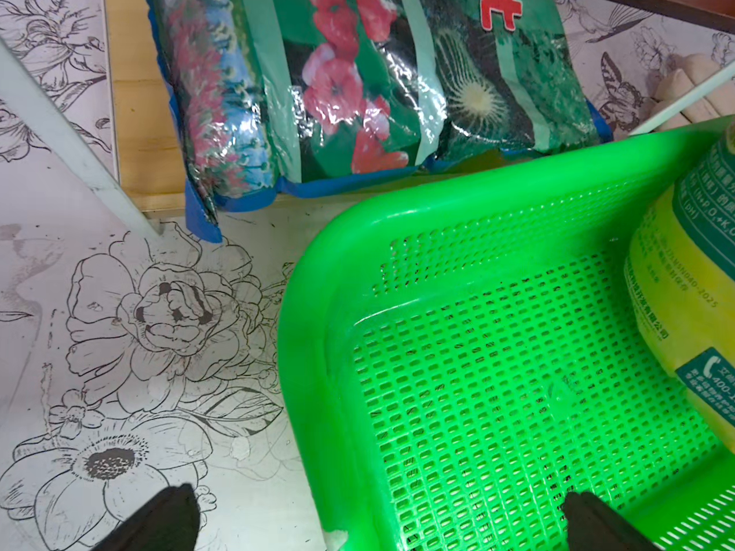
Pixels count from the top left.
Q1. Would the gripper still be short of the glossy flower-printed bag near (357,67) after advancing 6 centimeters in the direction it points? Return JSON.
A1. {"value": true}

